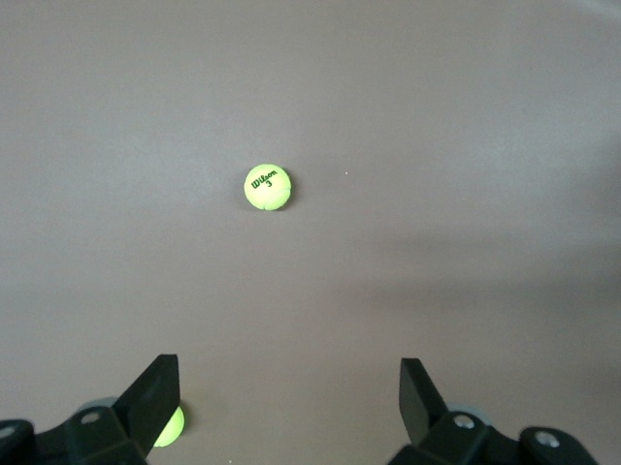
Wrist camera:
Question: How far forward, along the gripper's axis, is the ball at x=268, y=183 from the tips of the jaws, in metres? No need to be exact. Tell me briefly.
Answer: About 0.38 metres along the axis.

Question: Is the ball at x=268, y=183 found on the right side of the jaws from the camera's view? Answer yes or no.
Answer: no

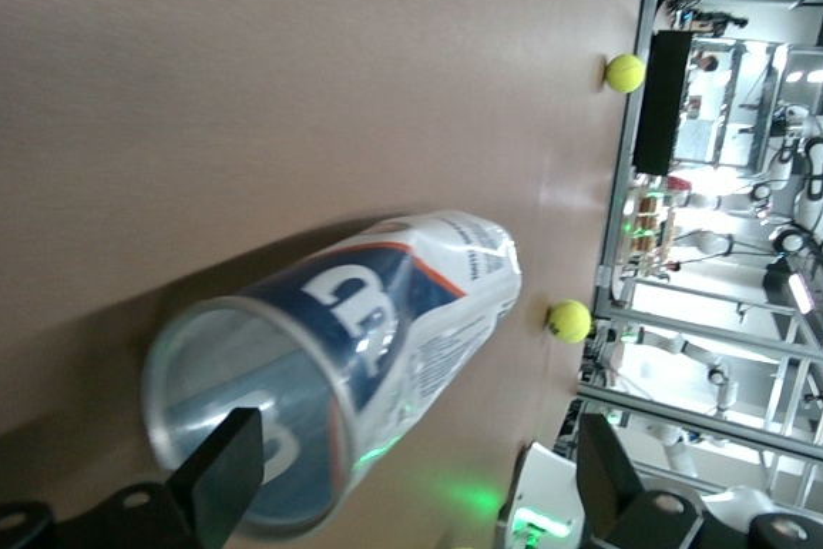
Question: Is the can at x=342, y=344 found on the right side of the jaws from the camera's view? Answer yes or no.
Answer: no

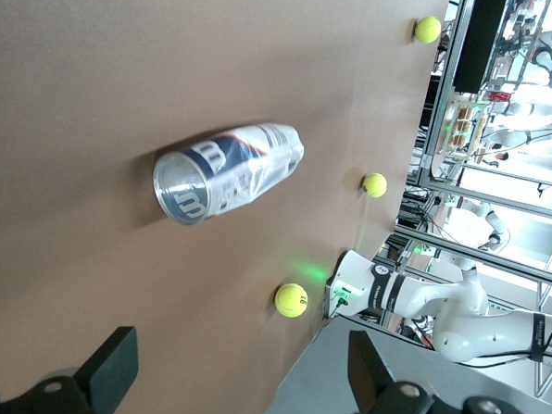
Question: Is the tennis can at x=219, y=175 found on the right side of the jaws from the camera's view? Answer yes or no.
Answer: no

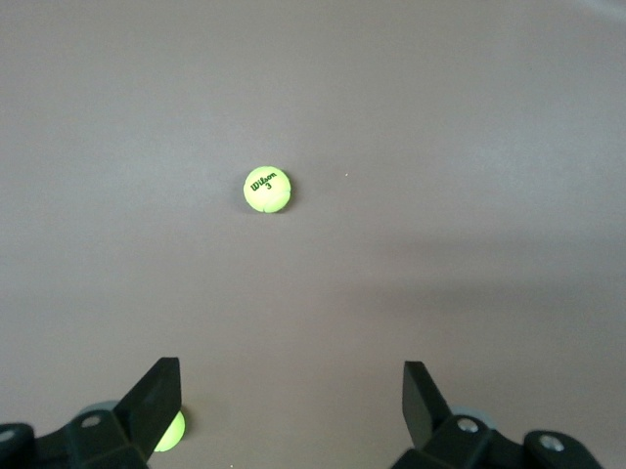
Question: Is the ball at x=268, y=186 found on the right side of the jaws from the camera's view? Answer yes or no.
Answer: no

